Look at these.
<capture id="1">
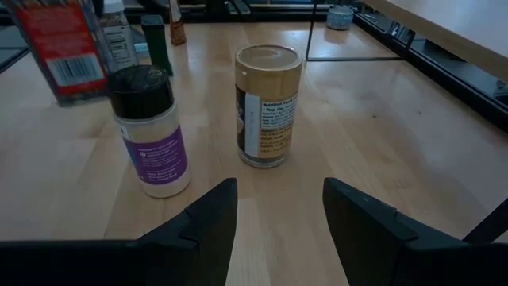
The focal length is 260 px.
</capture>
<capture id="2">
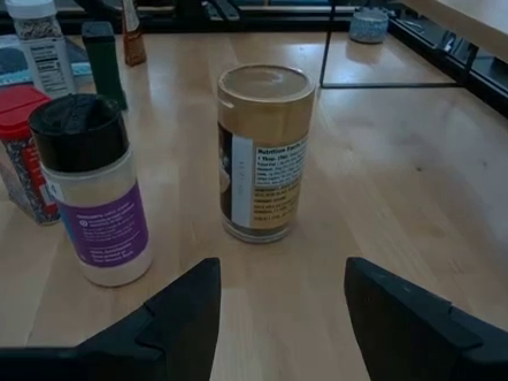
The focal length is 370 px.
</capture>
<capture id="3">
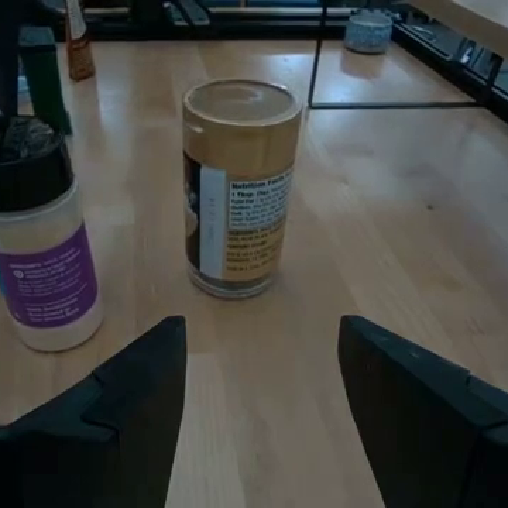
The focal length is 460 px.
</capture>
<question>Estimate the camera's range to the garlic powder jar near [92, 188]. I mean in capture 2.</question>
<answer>0.185m.</answer>
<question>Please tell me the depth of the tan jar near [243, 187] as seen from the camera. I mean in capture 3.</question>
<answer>0.224m.</answer>
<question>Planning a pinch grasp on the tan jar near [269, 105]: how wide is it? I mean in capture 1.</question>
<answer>0.055m.</answer>
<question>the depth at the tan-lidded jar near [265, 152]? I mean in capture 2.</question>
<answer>0.224m.</answer>
